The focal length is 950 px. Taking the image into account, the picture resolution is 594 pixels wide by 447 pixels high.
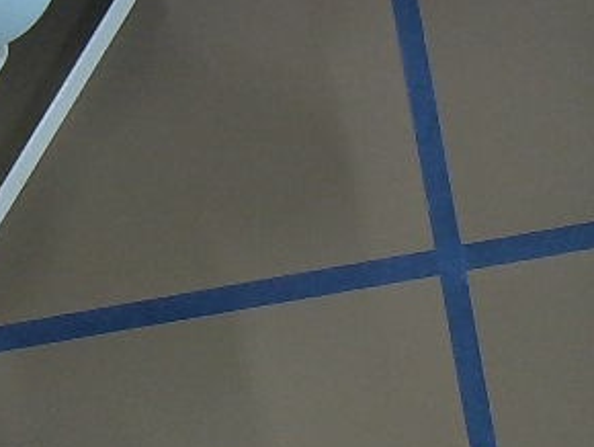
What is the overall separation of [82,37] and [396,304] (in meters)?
0.165

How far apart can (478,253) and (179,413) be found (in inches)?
5.26

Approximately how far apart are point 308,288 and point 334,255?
17 mm

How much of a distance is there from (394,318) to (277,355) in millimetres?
48

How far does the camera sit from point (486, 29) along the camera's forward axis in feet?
1.233

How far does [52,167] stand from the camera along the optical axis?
1.284 ft

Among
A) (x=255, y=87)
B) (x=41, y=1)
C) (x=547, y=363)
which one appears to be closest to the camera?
(x=41, y=1)

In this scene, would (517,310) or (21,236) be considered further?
(21,236)

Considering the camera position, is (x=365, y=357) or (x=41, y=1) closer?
(x=41, y=1)

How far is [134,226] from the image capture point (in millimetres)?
385

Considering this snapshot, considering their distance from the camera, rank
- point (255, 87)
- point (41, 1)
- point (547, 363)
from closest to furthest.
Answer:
point (41, 1) → point (547, 363) → point (255, 87)

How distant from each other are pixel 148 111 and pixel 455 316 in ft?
0.483

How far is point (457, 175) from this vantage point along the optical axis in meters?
0.371

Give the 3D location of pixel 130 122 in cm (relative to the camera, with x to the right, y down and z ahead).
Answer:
(-6.7, -4.0, 39.1)

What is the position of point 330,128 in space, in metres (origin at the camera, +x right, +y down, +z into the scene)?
(0.014, -0.037, 0.382)

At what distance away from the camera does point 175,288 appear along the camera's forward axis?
1.249ft

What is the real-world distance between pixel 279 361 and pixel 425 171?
0.094 m

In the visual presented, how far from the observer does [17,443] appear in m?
0.380

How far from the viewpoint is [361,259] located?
1.227 ft

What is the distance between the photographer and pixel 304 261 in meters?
0.376

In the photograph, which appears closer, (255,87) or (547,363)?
(547,363)

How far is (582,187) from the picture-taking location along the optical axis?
0.365 meters

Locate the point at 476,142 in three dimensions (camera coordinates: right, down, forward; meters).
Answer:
(0.070, -0.031, 0.372)
